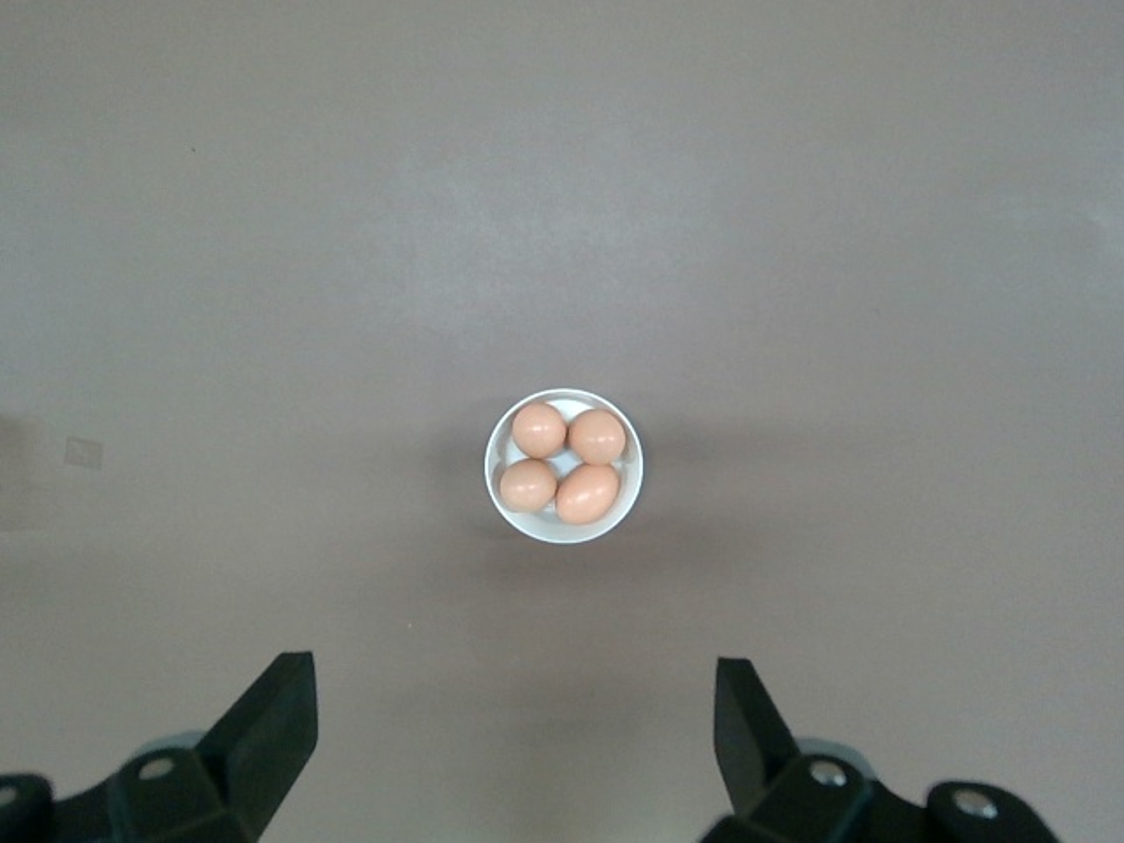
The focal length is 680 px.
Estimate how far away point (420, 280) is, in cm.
53.6
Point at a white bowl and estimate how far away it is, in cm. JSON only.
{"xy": [540, 525], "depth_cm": 52.4}
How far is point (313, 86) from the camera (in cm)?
51.5
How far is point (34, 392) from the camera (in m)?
0.546
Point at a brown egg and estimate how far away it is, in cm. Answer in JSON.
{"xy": [587, 492], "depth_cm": 51.1}
